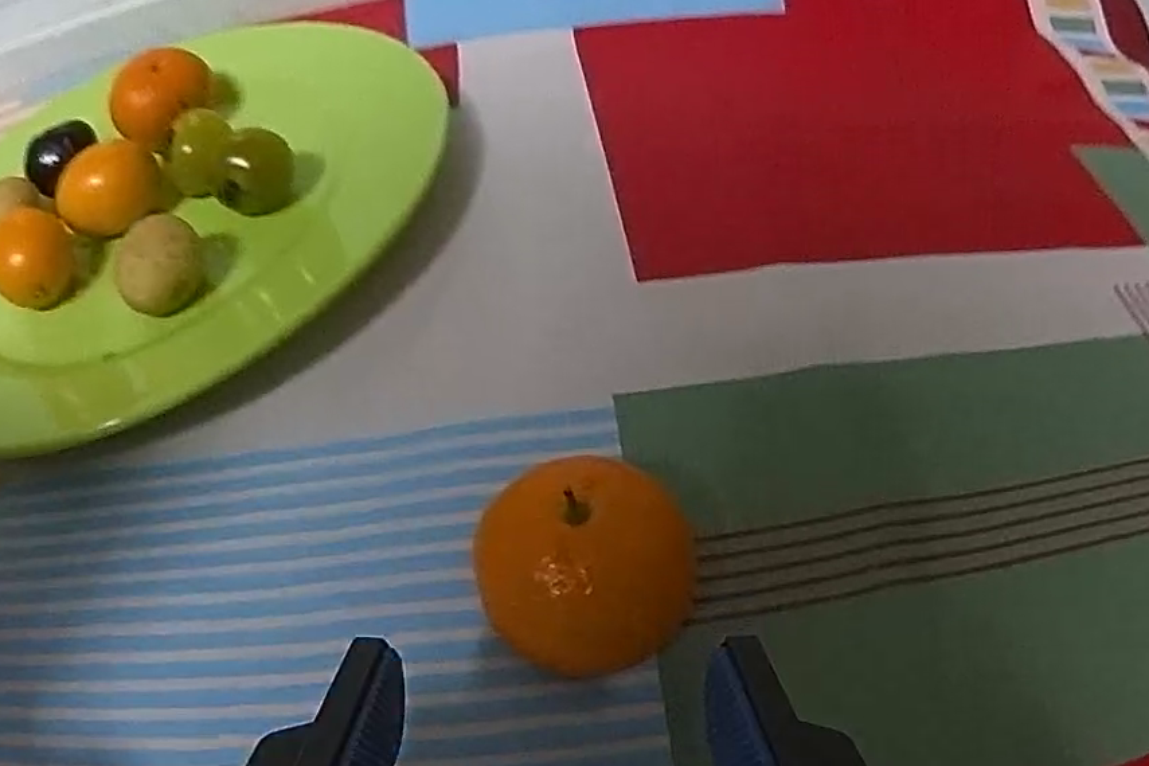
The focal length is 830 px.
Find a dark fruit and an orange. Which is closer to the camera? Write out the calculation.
Dark fruit: pixel (59, 144), depth ≈ 25.3 cm
Orange: pixel (582, 551), depth ≈ 13.5 cm
Comparison: 13.5 < 25.3
Closer to the camera: orange
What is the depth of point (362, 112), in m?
0.258
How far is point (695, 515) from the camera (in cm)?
17.4
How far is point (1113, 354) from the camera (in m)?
0.192
